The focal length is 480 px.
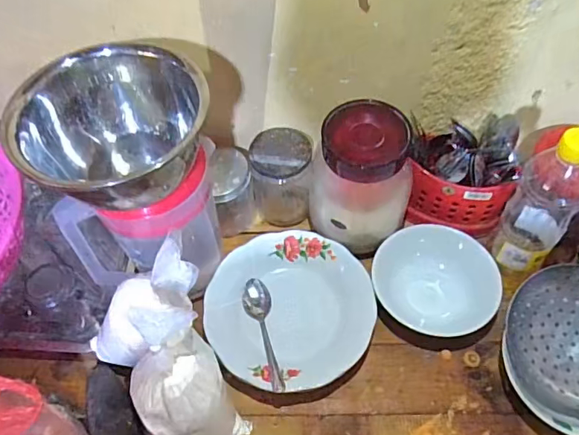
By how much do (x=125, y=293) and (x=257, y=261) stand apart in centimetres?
18.2

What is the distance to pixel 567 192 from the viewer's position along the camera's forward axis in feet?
1.679

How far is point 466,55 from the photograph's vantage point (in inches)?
22.18

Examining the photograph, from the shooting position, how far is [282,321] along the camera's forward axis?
0.607m

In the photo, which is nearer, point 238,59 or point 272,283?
point 238,59

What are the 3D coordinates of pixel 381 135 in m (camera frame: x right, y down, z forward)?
(0.105, -0.094, 0.551)

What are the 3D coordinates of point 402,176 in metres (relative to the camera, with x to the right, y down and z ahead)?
(0.144, -0.052, 0.614)

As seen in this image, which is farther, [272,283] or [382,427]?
[272,283]

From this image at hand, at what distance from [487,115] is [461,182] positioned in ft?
0.327

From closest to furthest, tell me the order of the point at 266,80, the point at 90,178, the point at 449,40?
1. the point at 90,178
2. the point at 449,40
3. the point at 266,80

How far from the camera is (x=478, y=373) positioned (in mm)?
588

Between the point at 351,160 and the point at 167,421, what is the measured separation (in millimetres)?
341

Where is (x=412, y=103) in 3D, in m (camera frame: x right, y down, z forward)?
(0.159, -0.147, 0.622)

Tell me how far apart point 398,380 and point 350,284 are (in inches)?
5.04

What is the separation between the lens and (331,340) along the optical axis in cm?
57.9

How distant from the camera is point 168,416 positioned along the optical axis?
478 mm

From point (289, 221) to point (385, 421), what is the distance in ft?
1.003

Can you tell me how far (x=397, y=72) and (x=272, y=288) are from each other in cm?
31.4

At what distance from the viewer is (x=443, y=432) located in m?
0.550

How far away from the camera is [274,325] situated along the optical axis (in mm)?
604

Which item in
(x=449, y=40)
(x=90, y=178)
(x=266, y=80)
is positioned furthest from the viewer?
(x=266, y=80)

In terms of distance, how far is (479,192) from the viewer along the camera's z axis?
0.611 meters
